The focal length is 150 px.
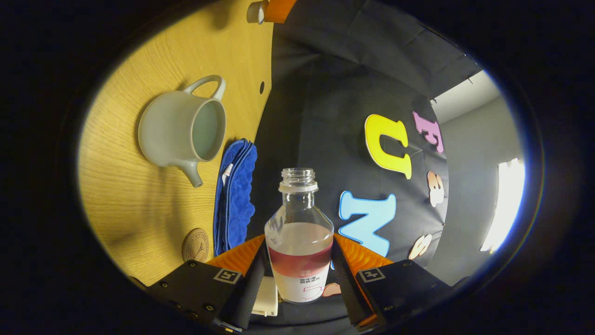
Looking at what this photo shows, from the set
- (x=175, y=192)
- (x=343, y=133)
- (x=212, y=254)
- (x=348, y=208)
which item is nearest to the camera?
(x=175, y=192)

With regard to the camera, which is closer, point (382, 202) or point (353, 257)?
point (353, 257)

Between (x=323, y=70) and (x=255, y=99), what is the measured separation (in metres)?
0.401

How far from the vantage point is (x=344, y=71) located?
0.581m

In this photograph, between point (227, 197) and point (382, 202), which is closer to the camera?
point (227, 197)

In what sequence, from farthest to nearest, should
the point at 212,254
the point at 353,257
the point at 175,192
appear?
the point at 212,254
the point at 175,192
the point at 353,257

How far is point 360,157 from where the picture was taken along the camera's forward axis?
56.2 centimetres

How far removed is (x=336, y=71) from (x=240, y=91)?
54.8cm

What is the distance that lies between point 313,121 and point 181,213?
1.844ft

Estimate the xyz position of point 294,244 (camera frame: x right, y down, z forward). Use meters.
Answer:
(-0.002, 0.059, 0.095)

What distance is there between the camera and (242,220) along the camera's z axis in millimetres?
352

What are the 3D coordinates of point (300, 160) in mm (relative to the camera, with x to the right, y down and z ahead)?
(8, -45, 535)

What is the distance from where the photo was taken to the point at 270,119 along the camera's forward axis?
1.850 feet

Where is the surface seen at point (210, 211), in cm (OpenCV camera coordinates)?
(-17.2, 9.0, 24.9)

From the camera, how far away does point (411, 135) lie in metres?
0.638

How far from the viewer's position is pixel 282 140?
550mm

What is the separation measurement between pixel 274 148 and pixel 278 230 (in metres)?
0.467

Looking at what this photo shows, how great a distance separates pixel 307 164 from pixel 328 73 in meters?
0.530

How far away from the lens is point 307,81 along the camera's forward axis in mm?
573

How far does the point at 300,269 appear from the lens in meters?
0.093

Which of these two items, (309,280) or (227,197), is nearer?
(309,280)

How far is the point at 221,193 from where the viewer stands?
0.284 m

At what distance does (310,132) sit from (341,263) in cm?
53.9
